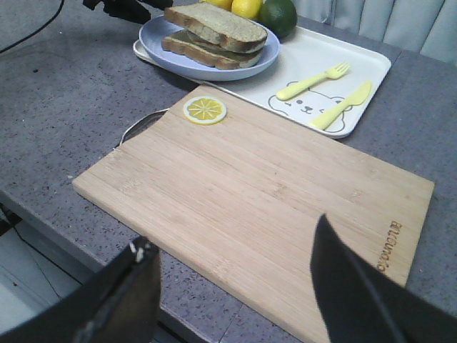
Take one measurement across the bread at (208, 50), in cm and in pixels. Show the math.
Physical size ≈ 15.2 cm
Edges: (163, 39), (255, 63)
Size in pixels = √((255 − 163)² + (63 − 39)²) = 95 px
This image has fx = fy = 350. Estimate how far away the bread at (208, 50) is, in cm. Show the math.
Distance from the camera = focal length × physical size ÷ size in pixels = 350 × 15.2 ÷ 95 = 56.0 cm
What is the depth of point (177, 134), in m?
0.434
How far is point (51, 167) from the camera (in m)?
0.404
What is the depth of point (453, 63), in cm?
65.3
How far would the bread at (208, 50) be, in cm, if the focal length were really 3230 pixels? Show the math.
Distance from the camera = focal length × physical size ÷ size in pixels = 3230 × 15.2 ÷ 95 = 516.8 cm
